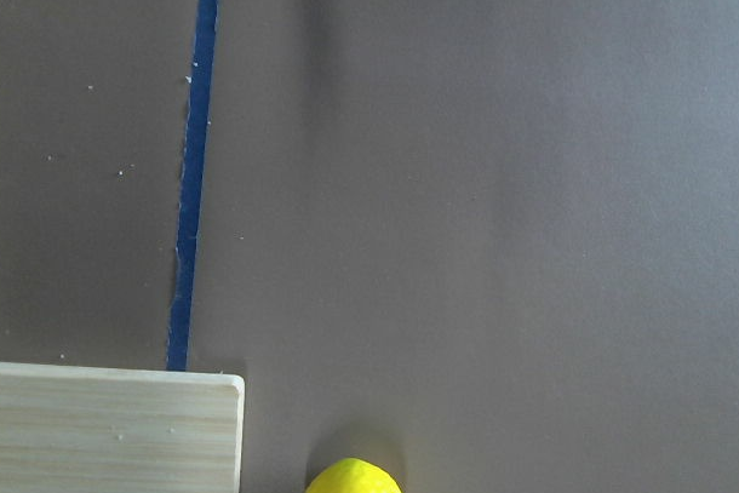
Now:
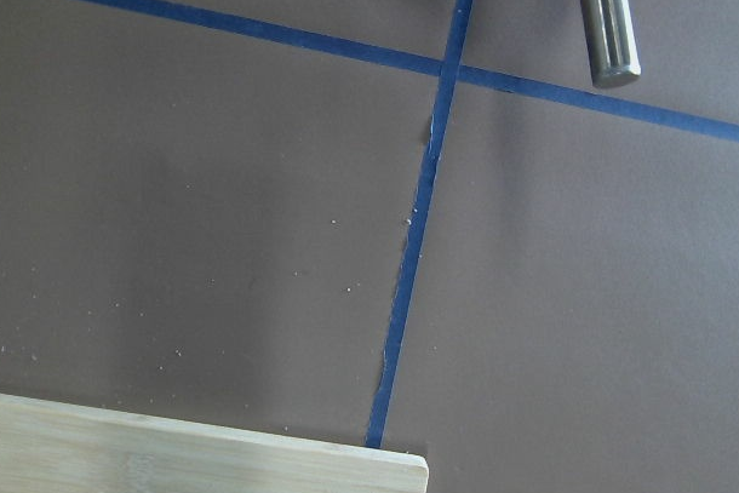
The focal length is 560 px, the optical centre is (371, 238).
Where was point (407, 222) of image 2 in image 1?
[187, 80]
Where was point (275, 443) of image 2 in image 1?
[42, 374]
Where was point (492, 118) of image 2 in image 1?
out of view
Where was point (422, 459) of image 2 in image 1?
[237, 378]
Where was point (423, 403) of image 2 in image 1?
[235, 310]
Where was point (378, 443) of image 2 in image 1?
[183, 365]
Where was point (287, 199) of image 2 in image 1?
[27, 62]
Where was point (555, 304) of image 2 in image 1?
[388, 171]
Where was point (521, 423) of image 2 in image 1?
[361, 323]
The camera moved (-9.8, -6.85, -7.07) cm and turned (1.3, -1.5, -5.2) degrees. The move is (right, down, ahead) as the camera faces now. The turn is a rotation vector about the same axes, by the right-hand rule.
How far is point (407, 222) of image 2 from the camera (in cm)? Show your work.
In image 1: (187, 80)
Lens distortion: small
Corrected for the turn = (187, 80) rotated by (-1.3, 1.5, 5.2) degrees = (218, 80)
Shift in x = 218 - 407 = -189 px
Pixels from centre = 218 - 371 = -153 px
Depth = (focal length * move right - pixels from centre * move ahead) / shift = (560 * (-9.8) - (-153) * (-7.07)) / (-189) = (-5488 - 1081.71) / (-189) = -6569.71 / (-189) = 34.8 cm
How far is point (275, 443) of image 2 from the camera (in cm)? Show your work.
In image 1: (42, 374)
Lens distortion: small
Corrected for the turn = (42, 374) rotated by (-1.3, 1.5, 5.2) degrees = (48, 356)
Shift in x = 48 - 275 = -227 px
Pixels from centre = 48 - 371 = -323 px
Depth = (focal length * move right - pixels from centre * move ahead) / shift = (560 * (-9.8) - (-323) * (-7.07)) / (-227) = (-5488 - 2283.61) / (-227) = -7771.61 / (-227) = 34.2 cm
